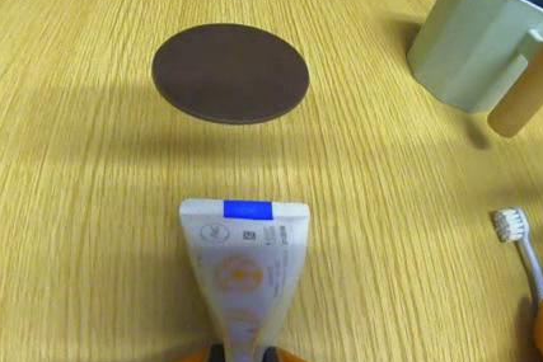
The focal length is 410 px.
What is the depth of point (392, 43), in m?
0.287
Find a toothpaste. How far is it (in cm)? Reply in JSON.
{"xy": [243, 264], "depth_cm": 14.2}
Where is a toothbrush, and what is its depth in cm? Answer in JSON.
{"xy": [523, 252], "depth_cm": 19.5}
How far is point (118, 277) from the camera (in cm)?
16.7
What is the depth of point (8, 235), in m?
0.169
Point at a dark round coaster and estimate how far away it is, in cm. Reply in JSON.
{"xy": [230, 75], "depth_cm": 23.8}
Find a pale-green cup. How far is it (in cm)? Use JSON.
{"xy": [478, 36], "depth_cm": 20.3}
